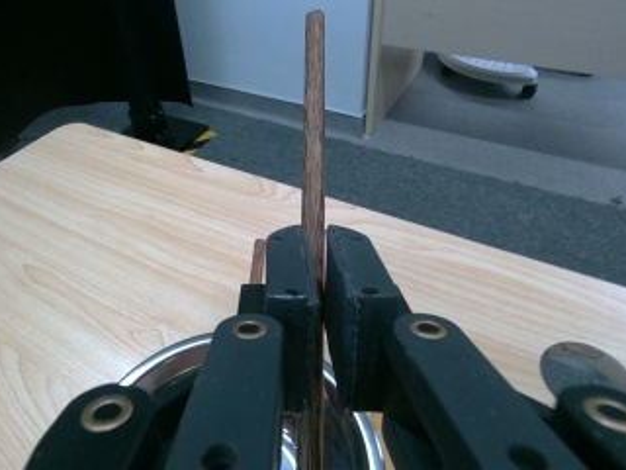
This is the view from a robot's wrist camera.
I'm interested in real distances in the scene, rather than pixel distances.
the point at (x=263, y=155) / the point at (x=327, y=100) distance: 0.31 meters.
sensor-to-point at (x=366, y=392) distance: 0.08 meters.
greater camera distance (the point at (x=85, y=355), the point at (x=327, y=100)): The point at (x=327, y=100).
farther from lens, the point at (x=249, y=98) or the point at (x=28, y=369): The point at (x=249, y=98).
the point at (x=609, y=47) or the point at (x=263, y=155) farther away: The point at (x=263, y=155).
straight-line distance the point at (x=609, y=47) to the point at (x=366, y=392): 1.33 meters.
